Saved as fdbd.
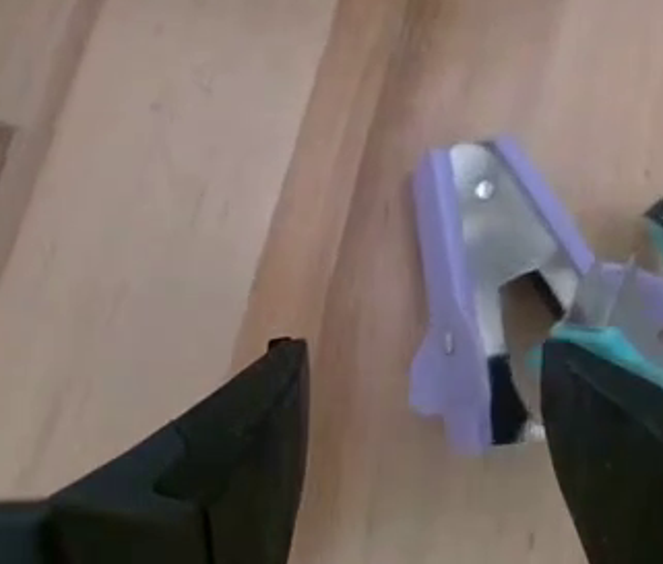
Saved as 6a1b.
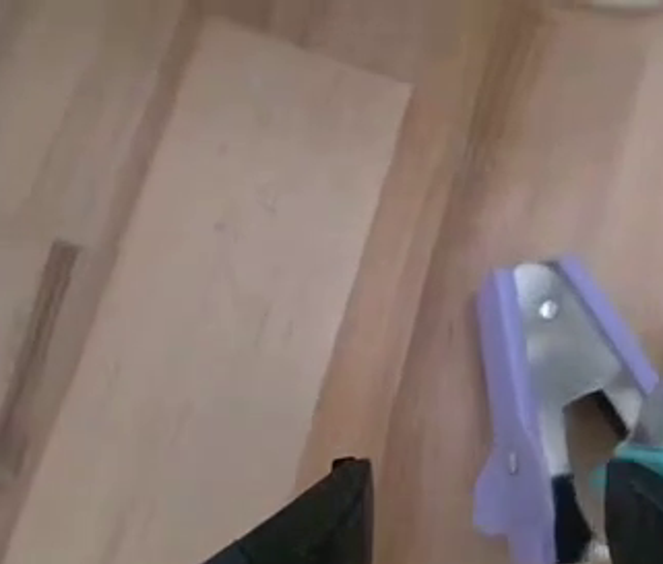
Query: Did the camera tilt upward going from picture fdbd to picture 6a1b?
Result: yes
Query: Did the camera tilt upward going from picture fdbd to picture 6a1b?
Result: yes
